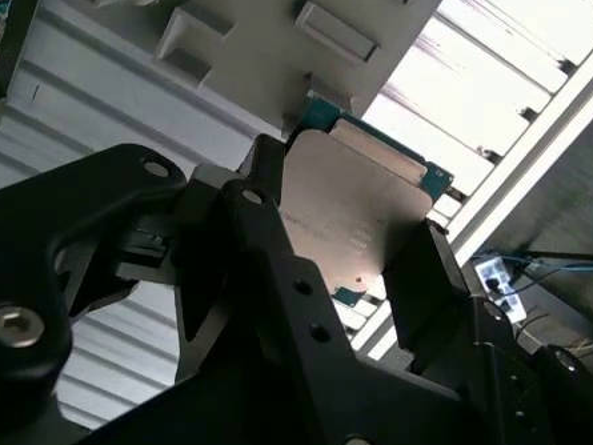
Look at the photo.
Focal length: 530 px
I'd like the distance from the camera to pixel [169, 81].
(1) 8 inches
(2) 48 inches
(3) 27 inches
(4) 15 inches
(4) 15 inches
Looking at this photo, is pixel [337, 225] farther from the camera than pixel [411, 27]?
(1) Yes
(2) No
(2) No
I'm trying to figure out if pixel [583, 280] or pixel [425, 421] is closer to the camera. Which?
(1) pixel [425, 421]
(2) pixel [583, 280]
(1) pixel [425, 421]
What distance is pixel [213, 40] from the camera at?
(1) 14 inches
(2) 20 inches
(1) 14 inches
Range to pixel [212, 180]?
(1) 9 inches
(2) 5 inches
(2) 5 inches
